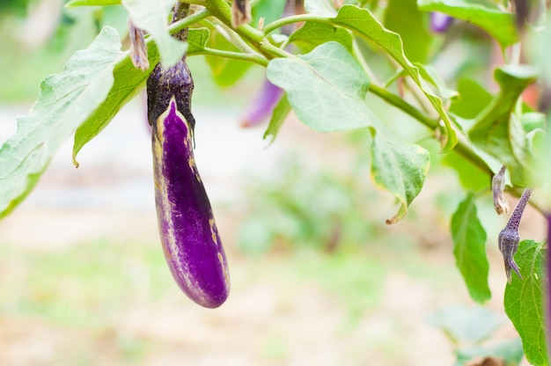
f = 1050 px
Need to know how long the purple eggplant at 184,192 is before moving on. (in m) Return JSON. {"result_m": 0.164}
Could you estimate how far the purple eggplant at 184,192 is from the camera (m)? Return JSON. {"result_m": 0.698}
